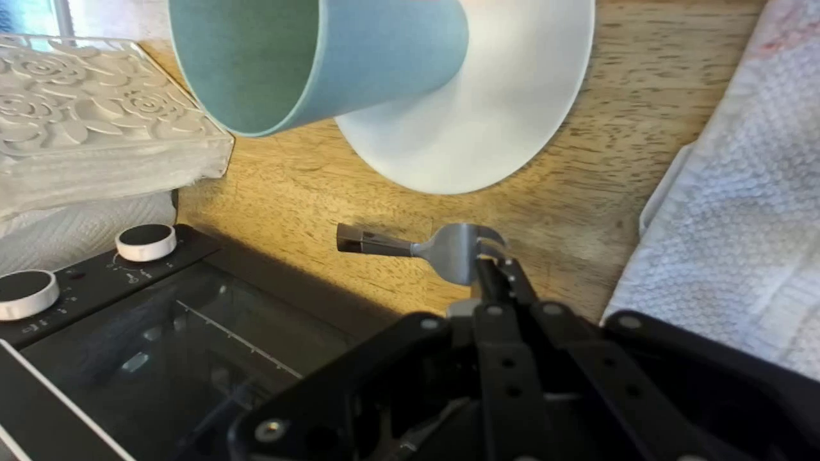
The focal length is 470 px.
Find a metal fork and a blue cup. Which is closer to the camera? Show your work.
Metal fork: at (462, 241), depth ≈ 18.5 cm
Blue cup: at (291, 63), depth ≈ 24.5 cm
Comparison: 18.5 < 24.5
Answer: metal fork
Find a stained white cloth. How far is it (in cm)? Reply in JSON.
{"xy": [721, 274], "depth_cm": 22.4}
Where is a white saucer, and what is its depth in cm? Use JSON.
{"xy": [445, 141], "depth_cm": 28.3}
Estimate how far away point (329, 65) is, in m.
0.16
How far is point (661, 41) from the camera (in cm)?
21.5
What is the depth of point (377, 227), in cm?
34.2
